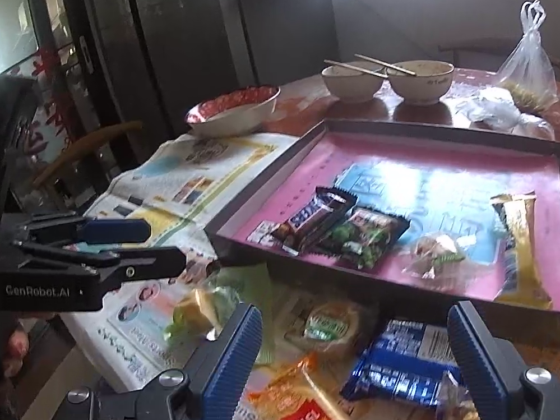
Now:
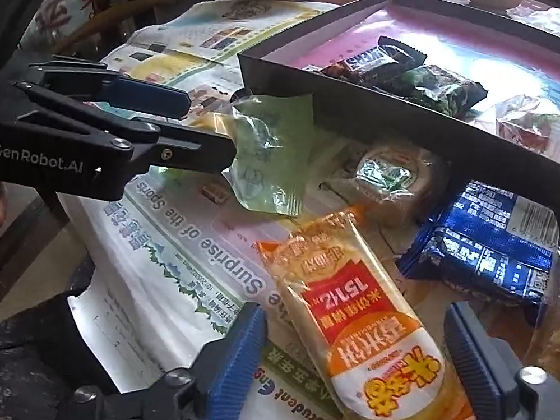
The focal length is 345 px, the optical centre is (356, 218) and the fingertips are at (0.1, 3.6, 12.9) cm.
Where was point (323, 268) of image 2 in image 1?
[290, 406]
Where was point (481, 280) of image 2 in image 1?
[398, 398]
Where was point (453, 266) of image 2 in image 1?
[377, 391]
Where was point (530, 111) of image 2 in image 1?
[431, 253]
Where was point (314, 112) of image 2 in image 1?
[272, 274]
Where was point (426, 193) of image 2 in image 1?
[357, 336]
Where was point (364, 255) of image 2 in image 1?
[315, 394]
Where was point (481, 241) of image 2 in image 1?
[398, 368]
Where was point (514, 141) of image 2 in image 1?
[421, 280]
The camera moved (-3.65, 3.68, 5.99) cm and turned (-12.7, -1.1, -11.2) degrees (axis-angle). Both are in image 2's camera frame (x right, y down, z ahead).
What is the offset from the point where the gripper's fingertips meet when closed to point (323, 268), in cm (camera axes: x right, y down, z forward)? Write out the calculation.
Match in image 1: (290, 406)
Lens distortion: too large to triangulate
Depth by eye ≈ 12.5 cm
Right of the camera = (x − centre x) × depth / focal length = (323 − 356) × 12.5 / 345 = -1.2 cm
Down from the camera = (y − centre y) × depth / focal length = (268 − 218) × 12.5 / 345 = 1.8 cm
Offset = (right, down, depth) − fingertips = (-1.2, 1.8, 12.5) − (0.1, 3.6, 12.9) = (-1.3, -1.8, -0.4) cm
Would closing now pinch that exact spot? no
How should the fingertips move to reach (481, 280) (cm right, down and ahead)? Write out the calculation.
Match in image 1: (398, 398)
Lens distortion: large, but it mostly cancels out here
Without the rotation = (398, 398) rotated by (12.7, 1.1, 11.2) degrees = (375, 315)
Shift in x = 375 − 481 = -106 px
Pixels from centre = 375 − 356 = 19 px
Depth = (focal length × move right − pixels from centre × move ahead) / shift = (345 × (-3.65) − 19 × 5.99) / (-106) = (-1259.25 − 113.81) / (-106) = -1373.06 / (-106) = 13.0 cm
Right of the camera ≈ 4.9 cm
Down from the camera ≈ 2.4 cm
Offset = (right, down, depth) − fingertips = (4.9, 2.4, 13.0) − (0.1, 3.6, 12.9) = (4.8, -1.2, 0.1) cm
Would closing now pinch that exact spot? maybe
